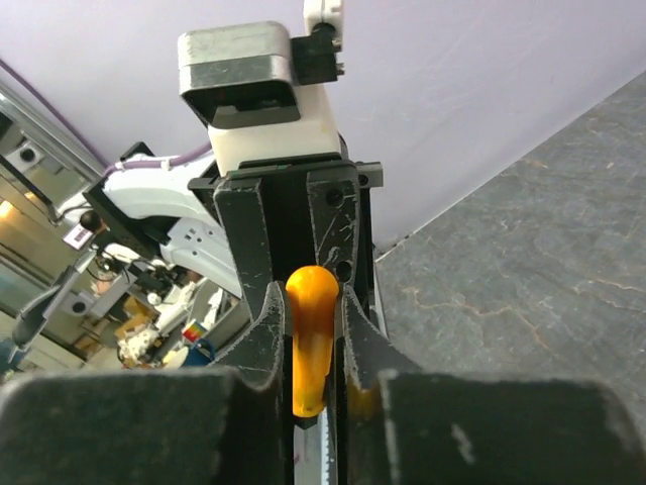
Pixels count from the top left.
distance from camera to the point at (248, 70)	138 mm.
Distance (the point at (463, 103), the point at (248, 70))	646 mm.
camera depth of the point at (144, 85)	662 mm.
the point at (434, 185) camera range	766 mm.
